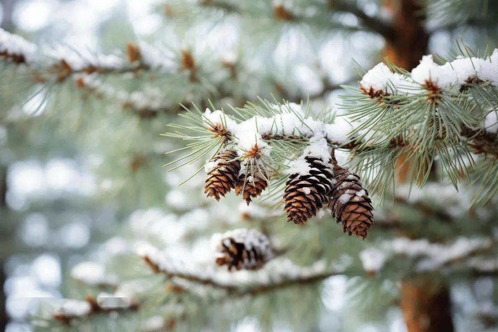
Taking its longest dimension, the cluster of pine cones located at column 301, row 192 measures about 14.5 centimeters.
Along the camera's viewing axis, the cluster of pine cones located at column 301, row 192 is 38.4 centimeters out.
